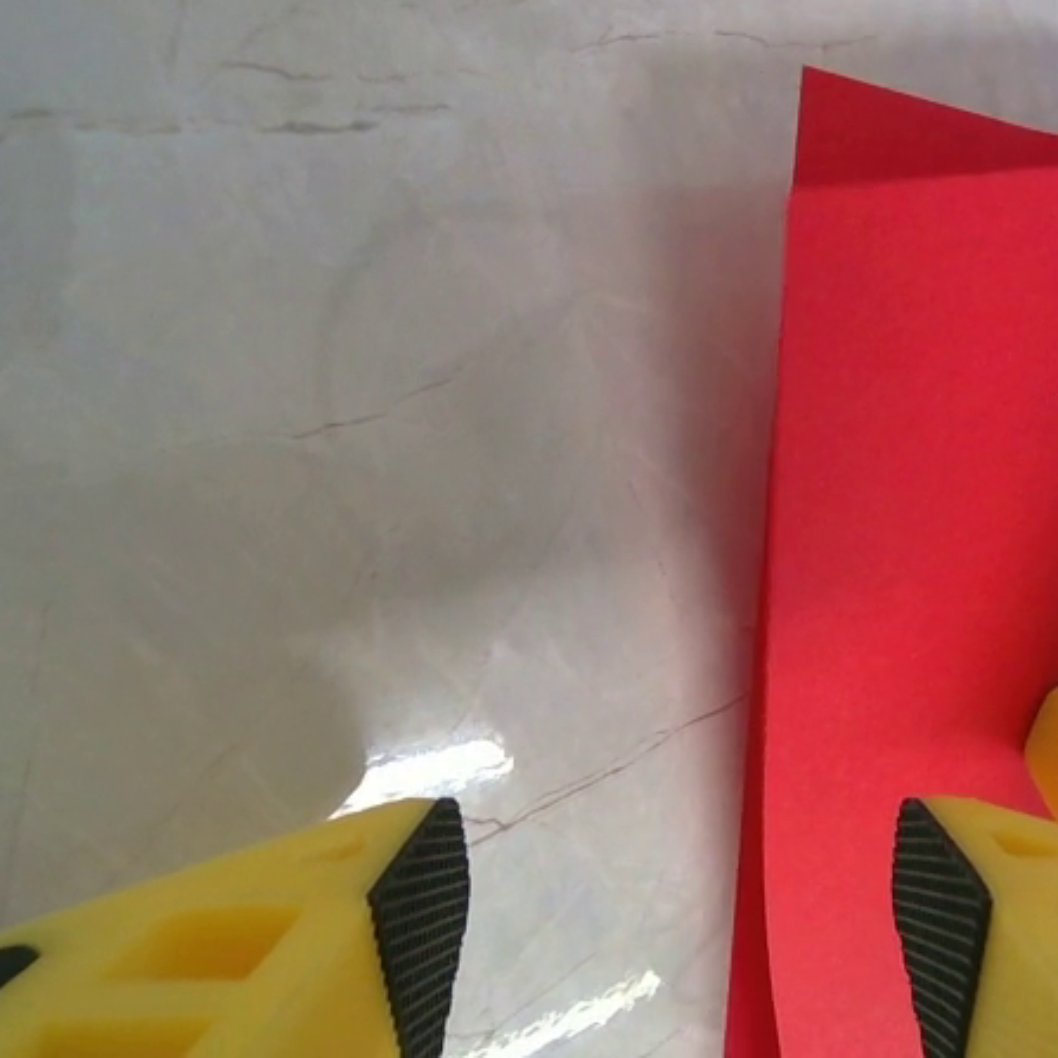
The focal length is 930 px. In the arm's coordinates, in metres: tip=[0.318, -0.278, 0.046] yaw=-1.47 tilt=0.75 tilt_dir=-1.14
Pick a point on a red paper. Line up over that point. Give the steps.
Red paper: pixel (997, 278)
Going straight down, the gripper lands at: (528, 746)
Error right in the picture ≈ 0.081 m
Error up in the picture ≈ 0.054 m
Picture right, in the arm's axes = (cos(yaw), sin(yaw)) = (cos(-1.47), sin(-1.47)) = (0.101, -0.995)
Picture up, in the arm's axes = (-sin(yaw), cos(yaw)) = (0.995, 0.101)
Move = error right × picture right + error up × picture up = 0.081 × (0.101, -0.995) + 0.054 × (0.995, 0.101) = (0.062, -0.075) m
Goal = tip + move = (0.318, -0.278) + (0.062, -0.075) = (0.380, -0.353) m
Length of the move = √(0.062² + (-0.075)²) = 0.097 m
Lined up before moving (within 0.02 m)? 0.097 ≥ 0.02, so no
